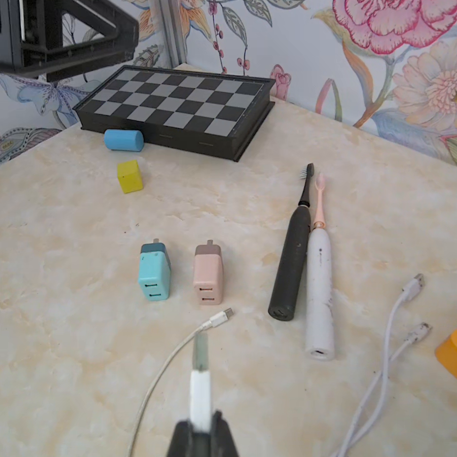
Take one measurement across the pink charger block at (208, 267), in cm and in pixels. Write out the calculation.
Real span: about 6.2 cm
Opposite edges: (208, 240), (208, 304)
Apparent span = 304 - 240 = 64 px
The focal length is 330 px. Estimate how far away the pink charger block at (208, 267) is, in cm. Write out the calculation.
Depth = focal length * real span / apparent span = 330 * 6.2 / 64 = 32.0 cm
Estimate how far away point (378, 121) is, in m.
0.484
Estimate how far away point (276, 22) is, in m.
0.518
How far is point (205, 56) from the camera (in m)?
0.680
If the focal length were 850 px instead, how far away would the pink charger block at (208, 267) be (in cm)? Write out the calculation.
Depth = focal length * real span / apparent span = 850 * 6.2 / 64 = 82.3 cm
